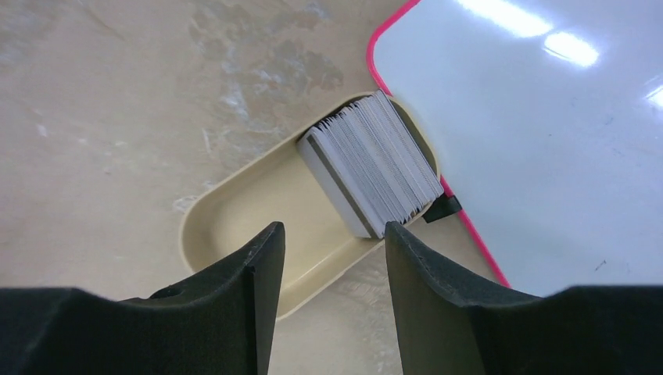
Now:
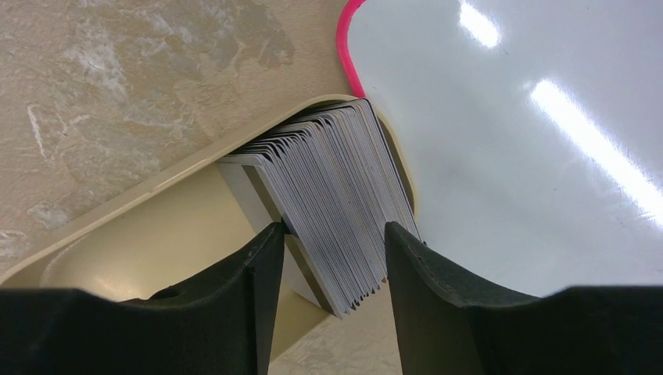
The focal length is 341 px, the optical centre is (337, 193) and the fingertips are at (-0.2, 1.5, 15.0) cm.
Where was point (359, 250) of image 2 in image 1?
[389, 188]
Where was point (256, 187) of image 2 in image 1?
[317, 153]
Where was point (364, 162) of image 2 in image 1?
[383, 128]
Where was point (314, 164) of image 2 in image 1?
[350, 132]
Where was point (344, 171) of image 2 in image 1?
[370, 135]
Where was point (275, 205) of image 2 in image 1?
[330, 163]
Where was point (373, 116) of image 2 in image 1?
[385, 98]
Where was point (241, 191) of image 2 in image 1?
[309, 158]
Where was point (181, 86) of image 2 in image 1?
[276, 107]
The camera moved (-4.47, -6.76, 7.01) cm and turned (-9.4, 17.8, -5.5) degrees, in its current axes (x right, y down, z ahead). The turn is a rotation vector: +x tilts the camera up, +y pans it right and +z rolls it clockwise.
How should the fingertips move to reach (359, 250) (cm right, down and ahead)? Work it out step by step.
Match in image 1: (389, 188)
Lens distortion: small
Corrected for the turn = (389, 188) rotated by (9.4, -17.8, 5.5) degrees = (285, 131)
Shift in y = 131 - 250 = -119 px
Pixels from centre = 131 - 193 = -62 px
Depth = (focal length * move down - pixels from centre * move ahead) / shift = (341 * (-6.76) - (-62) * 7.01) / (-119) = (-2305.16 - (-434.62)) / (-119) = -1870.54 / (-119) = 15.7 cm
Right of the camera = (x - centre x) * depth / focal length = (359 - 337) * 15.7 / 341 = 1.0 cm
Down from the camera = (y - centre y) * depth / focal length = (250 - 193) * 15.7 / 341 = 2.6 cm
From the fingertips = (right, down, depth) - fingertips = (1.0, 2.6, 15.7) - (-0.2, 1.5, 15.0) = (1.2, 1.1, 0.7) cm
Is that point where the fingertips would close? maybe
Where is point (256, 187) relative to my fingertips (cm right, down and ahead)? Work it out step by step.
Match in image 1: (317, 153)
Lens distortion: small
Corrected for the turn = (317, 153) rotated by (9.4, -17.8, 5.5) degrees = (210, 82)
Shift in y = 82 - 187 = -105 px
Pixels from centre = 82 - 193 = -111 px
Depth = (focal length * move down - pixels from centre * move ahead) / shift = (341 * (-6.76) - (-111) * 7.01) / (-105) = (-2305.16 - (-778.11)) / (-105) = -1527.05 / (-105) = 14.5 cm
Right of the camera = (x - centre x) * depth / focal length = (256 - 337) * 14.5 / 341 = -3.4 cm
Down from the camera = (y - centre y) * depth / focal length = (187 - 193) * 14.5 / 341 = -0.3 cm
From the fingertips = (right, down, depth) - fingertips = (-3.4, -0.3, 14.5) - (-0.2, 1.5, 15.0) = (-3.2, -1.8, -0.5) cm
Is that point where the fingertips would close? maybe
